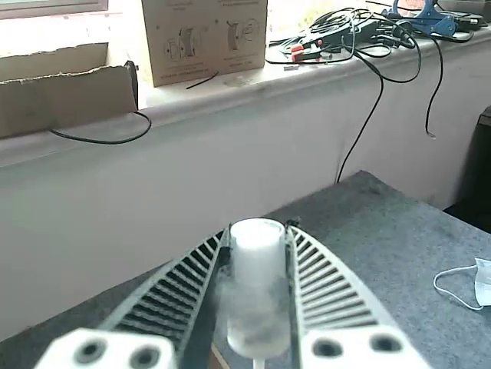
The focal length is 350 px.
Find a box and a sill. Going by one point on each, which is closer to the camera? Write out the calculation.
Box: at (188, 40), depth ≈ 47.9 cm
Sill: at (167, 104), depth ≈ 43.4 cm
Depths: 43.4 < 47.9
Closer to the camera: sill
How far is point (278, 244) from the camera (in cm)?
12.4
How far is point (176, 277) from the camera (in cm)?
10.4
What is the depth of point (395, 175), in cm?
88.6
